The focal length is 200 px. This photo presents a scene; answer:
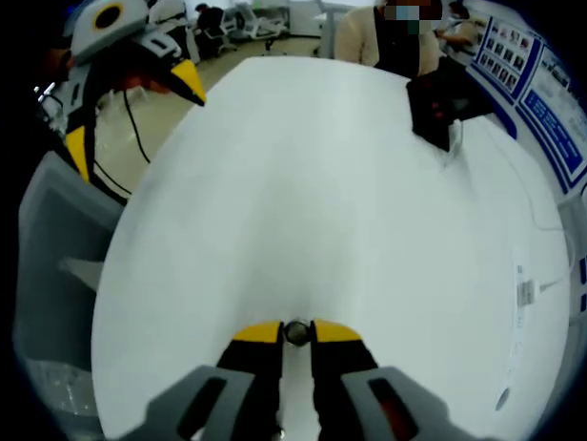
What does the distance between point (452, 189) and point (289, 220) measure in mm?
222

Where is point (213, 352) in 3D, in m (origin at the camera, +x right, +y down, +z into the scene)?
(-0.069, 0.112, 0.135)

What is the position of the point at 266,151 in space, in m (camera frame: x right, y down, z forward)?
(-0.033, -0.083, 0.230)

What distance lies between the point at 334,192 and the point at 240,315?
0.486 ft

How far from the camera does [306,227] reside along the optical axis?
0.185m

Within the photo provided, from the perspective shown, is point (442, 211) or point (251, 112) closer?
point (442, 211)

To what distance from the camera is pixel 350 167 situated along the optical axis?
21.7cm

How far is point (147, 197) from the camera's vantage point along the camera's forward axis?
0.207 meters

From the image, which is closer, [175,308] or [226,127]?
[175,308]

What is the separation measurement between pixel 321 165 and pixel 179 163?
0.602 ft

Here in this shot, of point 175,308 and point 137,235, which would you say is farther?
point 137,235

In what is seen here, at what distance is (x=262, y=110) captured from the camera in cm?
27.2

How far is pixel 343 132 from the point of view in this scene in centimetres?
24.5

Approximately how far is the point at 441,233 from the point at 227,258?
22.6 cm

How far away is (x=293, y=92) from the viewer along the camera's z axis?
29.8 centimetres

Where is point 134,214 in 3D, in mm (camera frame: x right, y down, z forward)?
(-202, -10, 197)

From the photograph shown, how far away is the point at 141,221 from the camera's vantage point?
192mm

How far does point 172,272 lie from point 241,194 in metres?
0.108

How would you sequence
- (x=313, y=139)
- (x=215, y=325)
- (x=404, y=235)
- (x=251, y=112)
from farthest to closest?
(x=251, y=112)
(x=313, y=139)
(x=404, y=235)
(x=215, y=325)

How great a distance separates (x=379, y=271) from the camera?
16.5 centimetres

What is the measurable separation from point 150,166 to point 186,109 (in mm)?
2029

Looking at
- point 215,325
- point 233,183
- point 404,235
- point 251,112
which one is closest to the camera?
point 215,325

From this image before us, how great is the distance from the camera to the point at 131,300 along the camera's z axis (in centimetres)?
15.1
